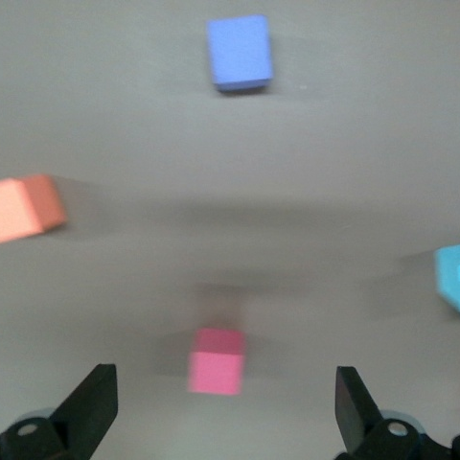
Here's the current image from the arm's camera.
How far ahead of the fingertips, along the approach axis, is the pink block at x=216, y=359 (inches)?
11.2 in.
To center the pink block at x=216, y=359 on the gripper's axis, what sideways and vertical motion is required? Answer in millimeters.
34 mm to the left, then 119 mm down.
